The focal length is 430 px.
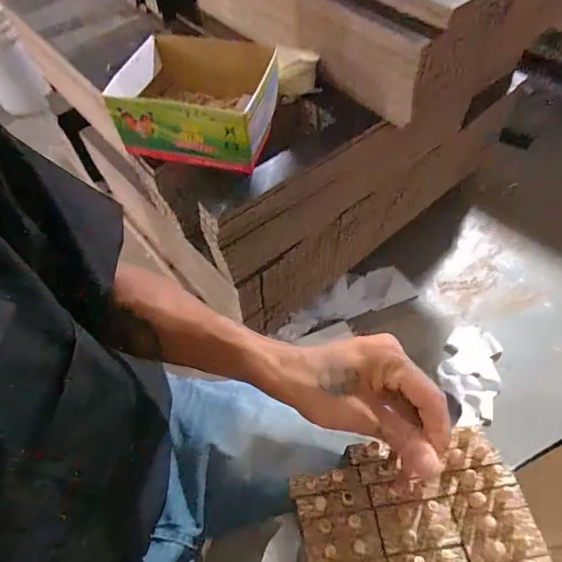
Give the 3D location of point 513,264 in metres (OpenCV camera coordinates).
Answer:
(0.696, -0.051, 1.286)

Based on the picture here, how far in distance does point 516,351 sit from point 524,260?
31.9 cm

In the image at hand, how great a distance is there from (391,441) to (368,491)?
7.5 centimetres

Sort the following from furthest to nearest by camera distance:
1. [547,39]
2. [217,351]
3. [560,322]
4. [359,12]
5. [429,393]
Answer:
[547,39] → [560,322] → [359,12] → [217,351] → [429,393]

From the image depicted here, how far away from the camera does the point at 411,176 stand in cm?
108.2

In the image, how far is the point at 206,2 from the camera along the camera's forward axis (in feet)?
3.209

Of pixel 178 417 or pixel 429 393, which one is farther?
pixel 178 417

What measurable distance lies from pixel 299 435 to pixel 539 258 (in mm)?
1119

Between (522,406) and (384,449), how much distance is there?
2.794 ft

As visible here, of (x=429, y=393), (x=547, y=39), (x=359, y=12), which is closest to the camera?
(x=429, y=393)

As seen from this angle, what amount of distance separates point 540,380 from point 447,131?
0.650 metres

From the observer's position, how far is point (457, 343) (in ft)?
3.701

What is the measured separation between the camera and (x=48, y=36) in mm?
1022

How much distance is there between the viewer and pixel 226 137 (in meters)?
0.682

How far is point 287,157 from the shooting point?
0.777 metres

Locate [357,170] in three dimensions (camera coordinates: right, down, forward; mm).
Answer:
(155, -225, 872)

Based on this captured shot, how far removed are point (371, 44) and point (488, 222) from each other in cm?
86.7

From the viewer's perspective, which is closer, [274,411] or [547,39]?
[274,411]

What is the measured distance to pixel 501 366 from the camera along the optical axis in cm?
107.6

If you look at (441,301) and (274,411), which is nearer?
(274,411)

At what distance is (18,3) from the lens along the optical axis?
1.038 metres

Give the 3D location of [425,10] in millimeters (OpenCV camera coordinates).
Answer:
(229, -426, 678)

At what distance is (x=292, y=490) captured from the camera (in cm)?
33.7
